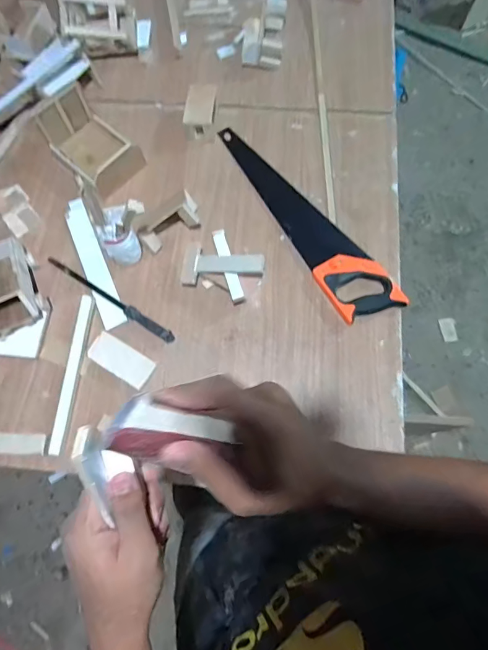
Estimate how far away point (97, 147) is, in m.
0.81
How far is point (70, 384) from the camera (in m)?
0.76
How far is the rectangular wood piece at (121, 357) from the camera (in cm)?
76.4
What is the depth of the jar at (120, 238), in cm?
78.9
